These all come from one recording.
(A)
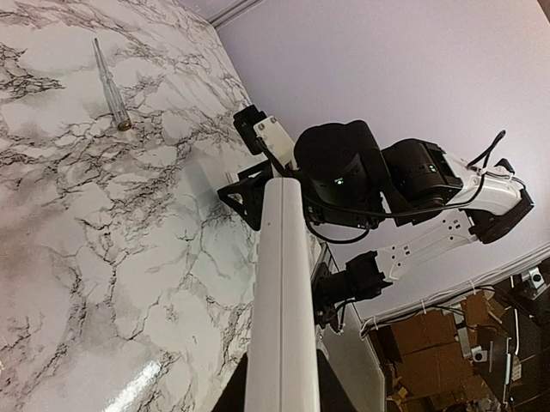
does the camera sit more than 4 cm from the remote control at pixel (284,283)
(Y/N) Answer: Y
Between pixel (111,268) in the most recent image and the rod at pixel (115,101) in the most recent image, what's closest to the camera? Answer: pixel (111,268) in the most recent image
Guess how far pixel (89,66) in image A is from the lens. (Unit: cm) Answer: 24.2 cm
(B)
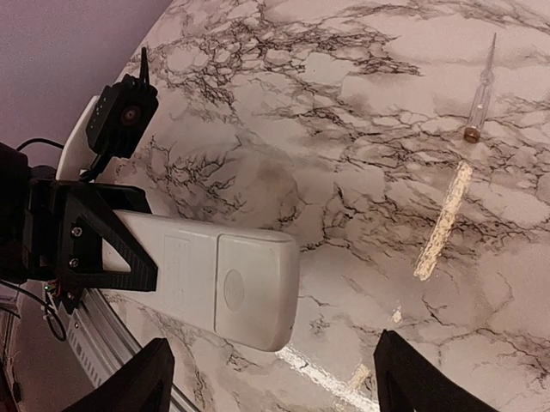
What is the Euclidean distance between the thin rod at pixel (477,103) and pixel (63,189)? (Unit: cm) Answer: 31.8 cm
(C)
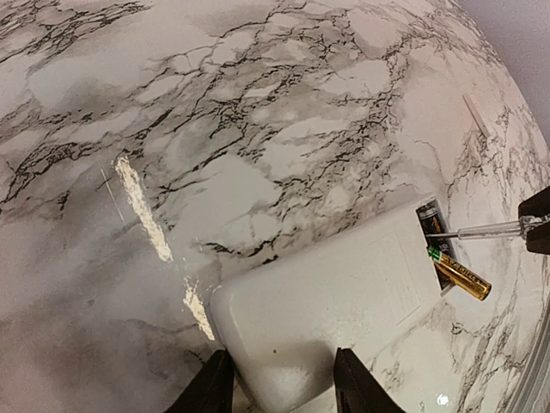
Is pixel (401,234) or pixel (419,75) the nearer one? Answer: pixel (401,234)
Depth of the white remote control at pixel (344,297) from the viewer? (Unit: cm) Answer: 10.3 cm
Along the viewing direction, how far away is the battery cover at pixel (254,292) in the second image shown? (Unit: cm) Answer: 12.0 cm
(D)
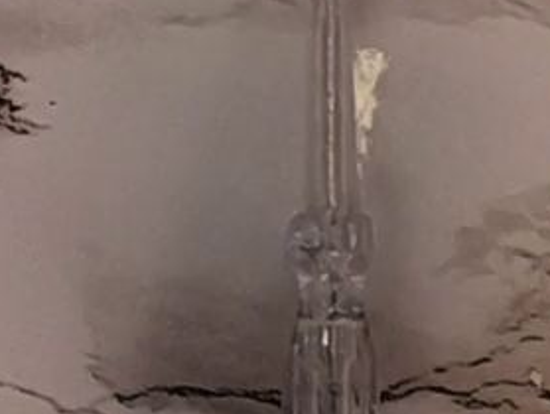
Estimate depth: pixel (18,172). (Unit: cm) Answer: 10.8 cm
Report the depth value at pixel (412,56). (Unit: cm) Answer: 10.8 cm
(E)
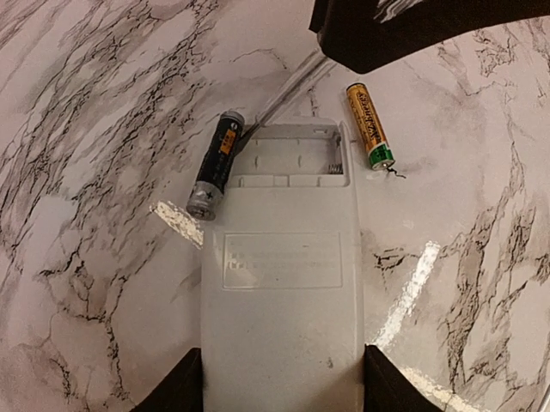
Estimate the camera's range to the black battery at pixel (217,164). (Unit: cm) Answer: 9.6 cm
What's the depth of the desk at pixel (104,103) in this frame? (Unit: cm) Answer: 13.0 cm
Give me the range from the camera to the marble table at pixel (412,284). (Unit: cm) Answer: 10.7 cm
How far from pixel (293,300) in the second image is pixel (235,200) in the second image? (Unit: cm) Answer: 17.8 cm
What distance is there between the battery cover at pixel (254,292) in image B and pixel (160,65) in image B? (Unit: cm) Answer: 45.7 cm
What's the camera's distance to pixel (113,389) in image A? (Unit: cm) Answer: 15.3 cm
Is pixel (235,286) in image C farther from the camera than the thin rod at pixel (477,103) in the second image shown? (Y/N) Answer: N
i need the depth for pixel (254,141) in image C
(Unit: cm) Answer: 12.5 cm
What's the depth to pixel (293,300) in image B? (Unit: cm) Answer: 11.8 cm
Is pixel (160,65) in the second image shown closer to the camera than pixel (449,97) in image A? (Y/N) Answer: Y
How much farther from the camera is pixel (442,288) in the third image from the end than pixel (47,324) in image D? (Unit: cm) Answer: 2.6 cm
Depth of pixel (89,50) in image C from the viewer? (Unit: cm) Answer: 10.3 cm
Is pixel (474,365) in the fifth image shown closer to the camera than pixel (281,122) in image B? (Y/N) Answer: Y
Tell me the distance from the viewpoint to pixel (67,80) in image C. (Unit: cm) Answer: 9.7 cm
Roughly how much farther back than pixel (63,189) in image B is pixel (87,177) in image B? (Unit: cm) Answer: 3.1 cm
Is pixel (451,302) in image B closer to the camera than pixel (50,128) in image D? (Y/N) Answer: N
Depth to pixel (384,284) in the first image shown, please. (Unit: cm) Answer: 52.4 cm
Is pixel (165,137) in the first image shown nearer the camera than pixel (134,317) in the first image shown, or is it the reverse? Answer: pixel (134,317) in the first image shown
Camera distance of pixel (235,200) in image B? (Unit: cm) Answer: 28.6 cm
